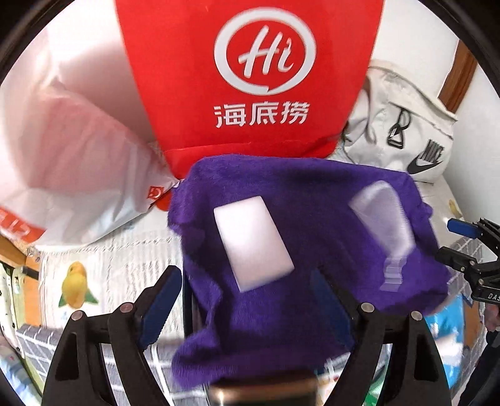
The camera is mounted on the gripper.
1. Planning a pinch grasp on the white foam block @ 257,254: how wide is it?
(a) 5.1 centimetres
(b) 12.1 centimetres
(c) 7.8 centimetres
(a)
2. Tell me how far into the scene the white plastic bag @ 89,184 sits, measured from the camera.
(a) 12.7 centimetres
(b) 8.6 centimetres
(a)
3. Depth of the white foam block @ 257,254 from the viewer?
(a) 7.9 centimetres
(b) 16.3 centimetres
(b)
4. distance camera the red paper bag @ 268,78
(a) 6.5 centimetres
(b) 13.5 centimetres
(b)
